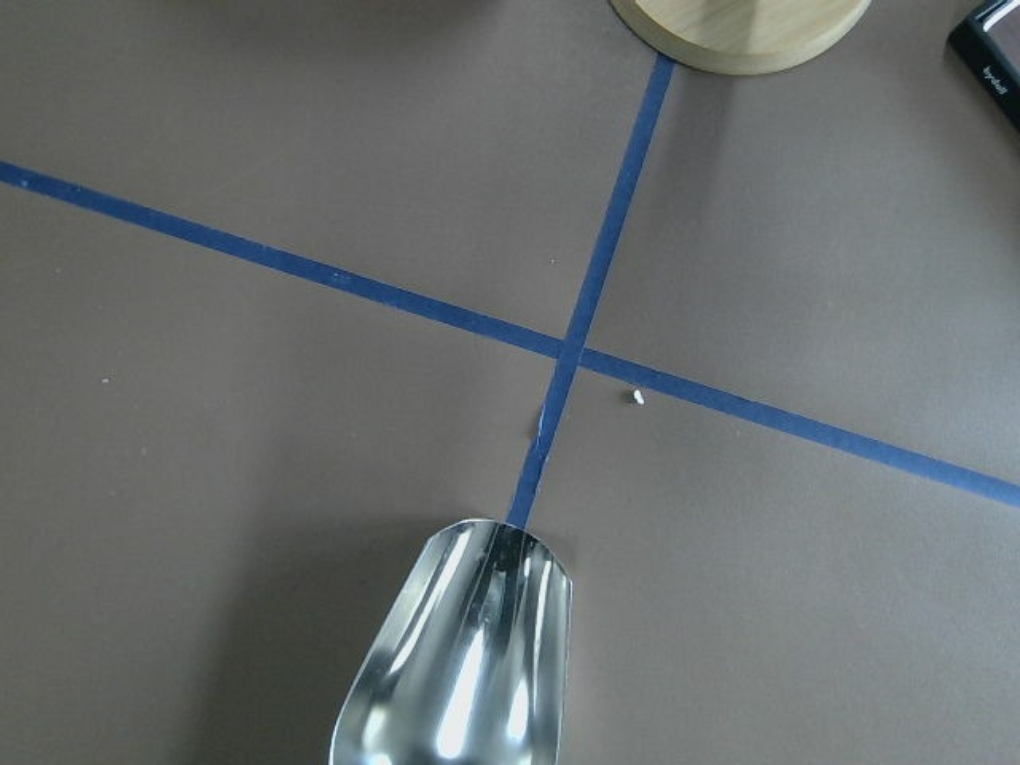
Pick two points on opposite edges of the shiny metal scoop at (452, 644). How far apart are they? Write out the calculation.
Real size ≈ 8.8 cm
Opposite edges: (374, 640), (567, 652)
Size in the image = √((567 - 374)² + (652 - 640)²) = 193 px
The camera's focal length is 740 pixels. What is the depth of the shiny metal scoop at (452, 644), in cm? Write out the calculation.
Depth = focal length × real size / size in the image = 740 × 8.8 / 193 = 33.7 cm
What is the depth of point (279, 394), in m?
0.360
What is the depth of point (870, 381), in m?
0.362
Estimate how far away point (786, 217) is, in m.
0.367
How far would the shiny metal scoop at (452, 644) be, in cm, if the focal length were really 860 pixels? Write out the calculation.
Depth = focal length × real size / size in the image = 860 × 8.8 / 193 = 39.2 cm
